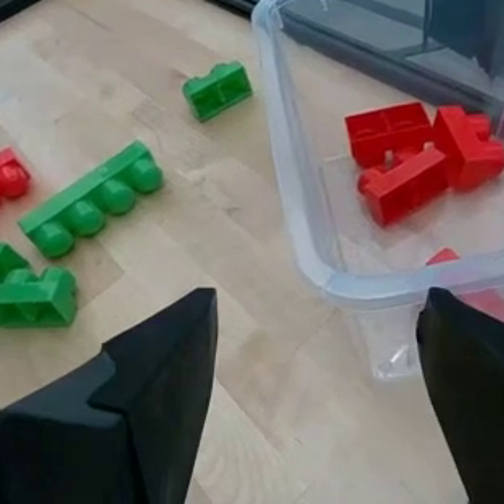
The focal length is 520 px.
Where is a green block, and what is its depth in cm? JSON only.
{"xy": [218, 90], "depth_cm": 51.3}
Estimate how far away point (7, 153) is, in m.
0.506
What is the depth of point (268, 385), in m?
0.333
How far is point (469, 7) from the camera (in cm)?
37.3
